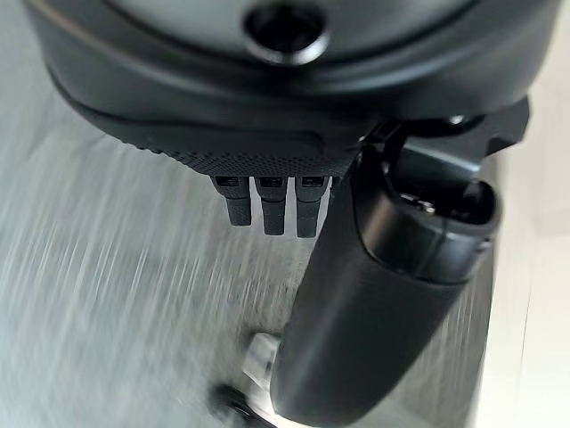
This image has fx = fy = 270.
<question>Give me the depth of the surface at (436, 170). In millimetres, please.</question>
<answer>58 mm.</answer>
<question>From this vantage point, how far off is the surface at (489, 176) in millimetres?</question>
<answer>715 mm.</answer>
<question>Between the surface at (177, 317) and the surface at (396, 254), which is at greater depth?</question>
<answer>The surface at (177, 317).</answer>
<question>What distance is the surface at (77, 238) from the camera at in millimetres?</question>
<answer>538 mm.</answer>
<question>Could you estimate how far the surface at (205, 172) is from the camera in millimetres?</question>
<answer>98 mm.</answer>
<question>So how far is the surface at (352, 349) from the surface at (489, 176) in millimetres?</question>
<answer>824 mm.</answer>
